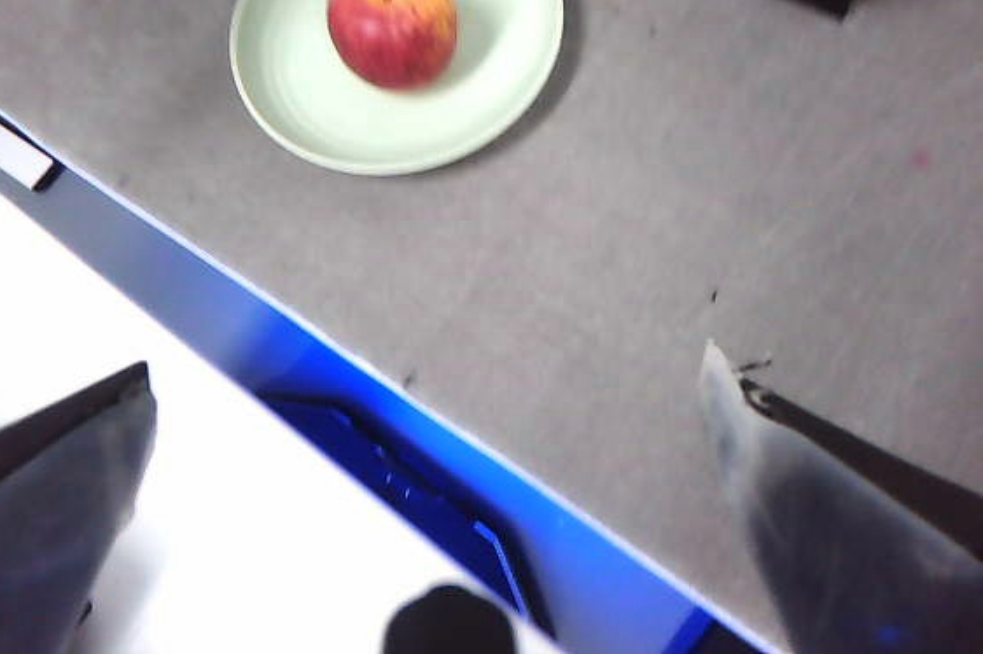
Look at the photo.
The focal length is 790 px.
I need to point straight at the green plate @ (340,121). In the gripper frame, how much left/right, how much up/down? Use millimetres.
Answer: Move the gripper 57mm to the left and 36mm down.
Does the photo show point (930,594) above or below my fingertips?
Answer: In the photo, point (930,594) is below the fingertips.
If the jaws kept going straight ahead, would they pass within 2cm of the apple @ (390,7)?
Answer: no
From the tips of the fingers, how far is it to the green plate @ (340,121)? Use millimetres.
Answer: About 352mm.
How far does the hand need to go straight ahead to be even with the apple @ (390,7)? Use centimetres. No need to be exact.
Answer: I'd say 31cm.
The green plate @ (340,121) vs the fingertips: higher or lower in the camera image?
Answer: The green plate @ (340,121) is higher in the camera image.
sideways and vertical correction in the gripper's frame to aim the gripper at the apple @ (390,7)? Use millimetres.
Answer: In the tool frame, pointing the fingers straight at the apple @ (390,7) calls for a shift of 23mm to the left and 32mm up.
